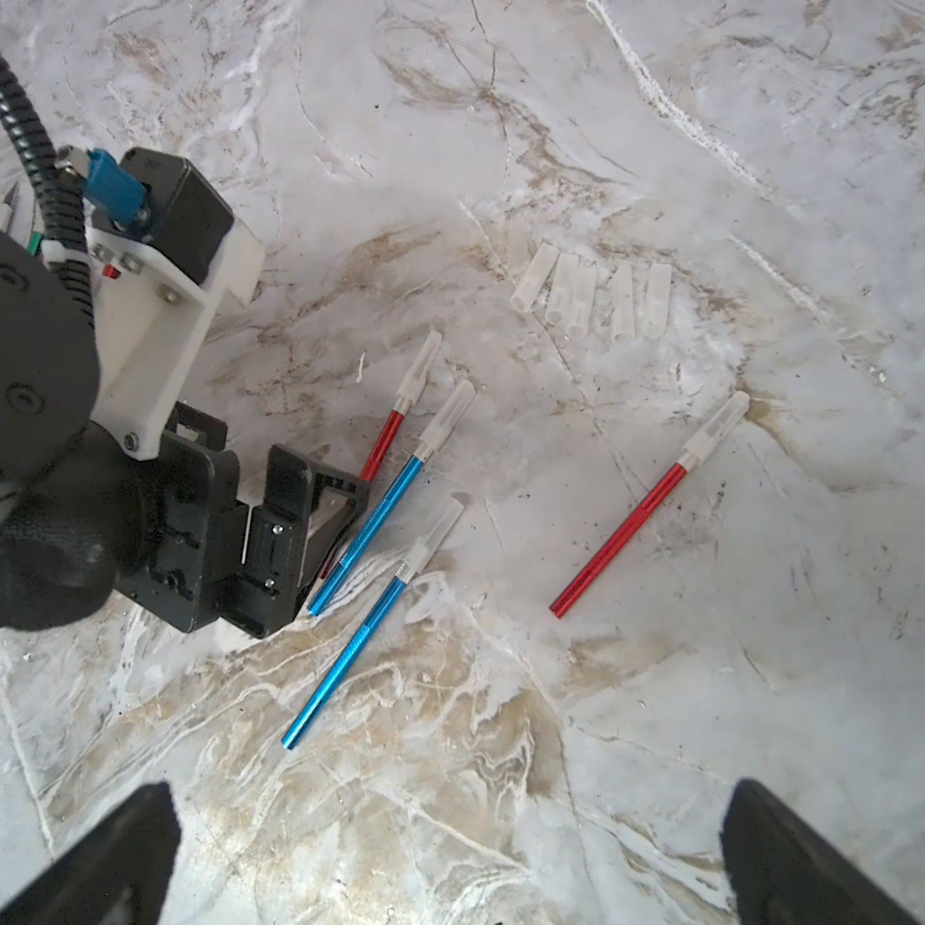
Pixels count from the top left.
If the translucent white cap seen at (728, 415) stays put and the translucent whitish cap seen at (426, 544) is nudged so they separate, which way is the translucent whitish cap seen at (426, 544) nudged, left or right, as the camera sees it?
Left
To widen the gap between the translucent white cap seen at (728, 415) and the translucent whitish cap seen at (426, 544) by moving only the translucent white cap seen at (728, 415), should it be shoved right or left in the image?
Right
